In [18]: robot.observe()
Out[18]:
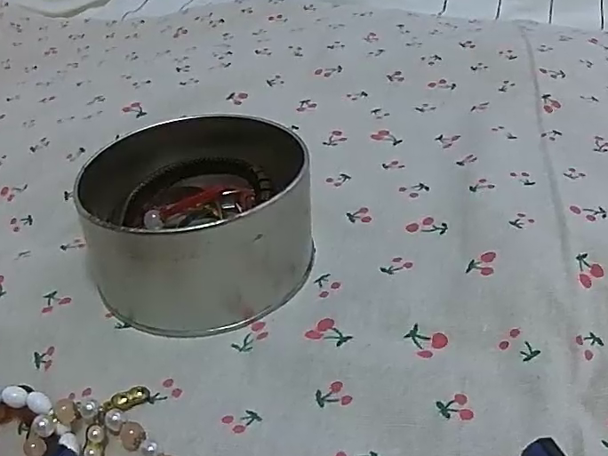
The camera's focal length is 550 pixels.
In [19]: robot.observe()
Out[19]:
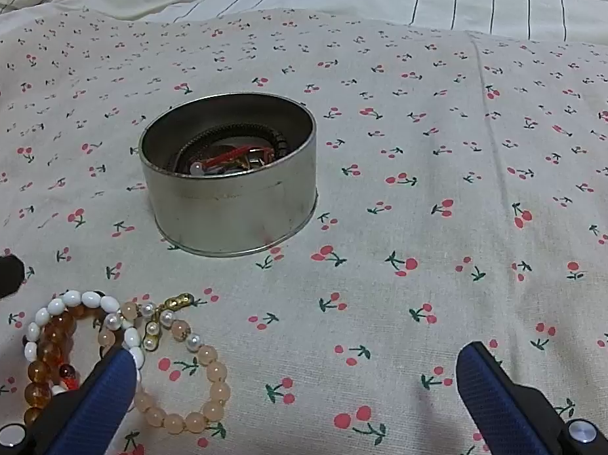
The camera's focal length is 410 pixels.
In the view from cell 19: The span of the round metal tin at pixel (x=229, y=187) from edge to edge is 3.3 inches.
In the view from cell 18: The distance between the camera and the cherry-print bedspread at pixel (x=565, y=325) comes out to 6.8 inches.
